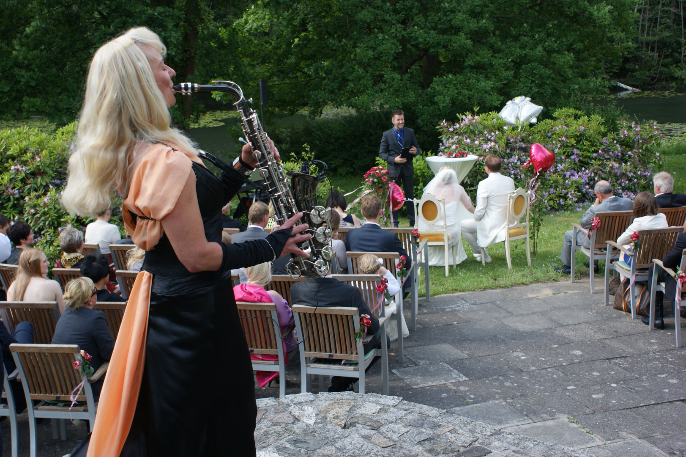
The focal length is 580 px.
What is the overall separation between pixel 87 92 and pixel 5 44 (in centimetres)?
1288

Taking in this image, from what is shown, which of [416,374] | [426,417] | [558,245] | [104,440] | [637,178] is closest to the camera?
[104,440]

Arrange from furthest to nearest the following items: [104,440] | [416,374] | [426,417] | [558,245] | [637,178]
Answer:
[637,178], [558,245], [416,374], [426,417], [104,440]

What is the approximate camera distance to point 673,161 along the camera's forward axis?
15625 millimetres

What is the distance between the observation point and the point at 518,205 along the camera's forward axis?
767cm

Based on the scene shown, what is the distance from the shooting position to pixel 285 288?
484 cm

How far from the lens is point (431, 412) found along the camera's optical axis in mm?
3559

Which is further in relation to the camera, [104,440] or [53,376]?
[53,376]

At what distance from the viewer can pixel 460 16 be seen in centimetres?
1383

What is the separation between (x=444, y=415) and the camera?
11.5 ft

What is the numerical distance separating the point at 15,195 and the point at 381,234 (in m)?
5.27

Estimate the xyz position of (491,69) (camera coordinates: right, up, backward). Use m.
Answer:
(3.58, 3.84, -14.08)

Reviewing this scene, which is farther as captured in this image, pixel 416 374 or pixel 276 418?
pixel 416 374

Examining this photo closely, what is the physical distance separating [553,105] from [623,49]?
4.68 m

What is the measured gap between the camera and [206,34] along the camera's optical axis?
14.4 m

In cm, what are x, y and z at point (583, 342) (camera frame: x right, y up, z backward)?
(218, -103, -529)

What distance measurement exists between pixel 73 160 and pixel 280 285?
305cm

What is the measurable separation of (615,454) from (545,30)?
44.9 ft

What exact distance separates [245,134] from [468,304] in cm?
477

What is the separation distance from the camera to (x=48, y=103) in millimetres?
12375

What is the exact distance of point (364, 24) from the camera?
1445 centimetres

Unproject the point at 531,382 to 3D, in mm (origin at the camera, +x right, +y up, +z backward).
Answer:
(1460, -1190, -4520)

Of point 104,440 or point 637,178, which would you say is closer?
point 104,440
